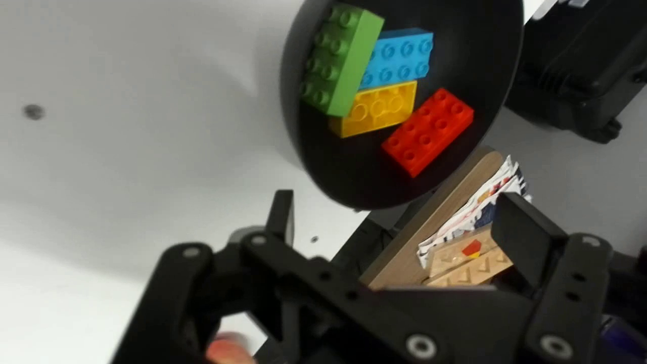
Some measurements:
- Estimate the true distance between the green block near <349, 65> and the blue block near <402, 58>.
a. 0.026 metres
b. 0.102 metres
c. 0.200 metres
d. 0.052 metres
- d
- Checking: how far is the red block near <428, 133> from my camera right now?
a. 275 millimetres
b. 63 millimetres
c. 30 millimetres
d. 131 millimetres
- a
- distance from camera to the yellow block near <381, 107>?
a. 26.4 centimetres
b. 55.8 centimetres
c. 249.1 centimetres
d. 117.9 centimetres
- a
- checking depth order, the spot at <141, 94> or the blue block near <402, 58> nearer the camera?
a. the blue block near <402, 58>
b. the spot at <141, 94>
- b
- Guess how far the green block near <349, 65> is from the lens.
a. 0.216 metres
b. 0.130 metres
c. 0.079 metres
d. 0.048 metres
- a
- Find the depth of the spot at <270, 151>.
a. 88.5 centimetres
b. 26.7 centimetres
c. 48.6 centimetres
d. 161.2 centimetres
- b
